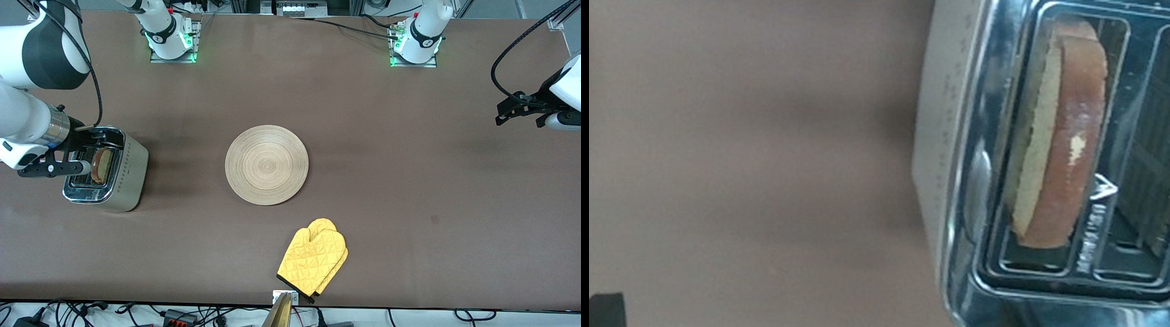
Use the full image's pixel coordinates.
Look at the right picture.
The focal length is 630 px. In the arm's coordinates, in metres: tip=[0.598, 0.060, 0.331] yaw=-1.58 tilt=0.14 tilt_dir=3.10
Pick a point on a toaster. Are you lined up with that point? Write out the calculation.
Toaster: pixel (978, 98)
Going straight down, the gripper lands at: (844, 52)
Gap right in the image ≈ 0.070 m
Gap up in the image ≈ 0.013 m, ignoring height (the point only appears below the landing spot because of the viewpoint)
Image right, in the arm's axes = (cos(yaw), sin(yaw)) = (cos(-1.58), sin(-1.58)) = (-0.009, -1.000)
Image up, in the arm's axes = (-sin(yaw), cos(yaw)) = (1.000, -0.009)
Move = gap right · image right + gap up · image up = 0.070 · (-0.009, -1.000) + 0.013 · (1.000, -0.009) = (0.012, -0.070) m
New position = tip + move = (0.598, 0.060) + (0.012, -0.070) = (0.610, -0.010) m
Distance to move = √(0.012² + (-0.070)²) = 0.071 m
Lined up (within 0.02 m)? 0.071 ≥ 0.02, so no
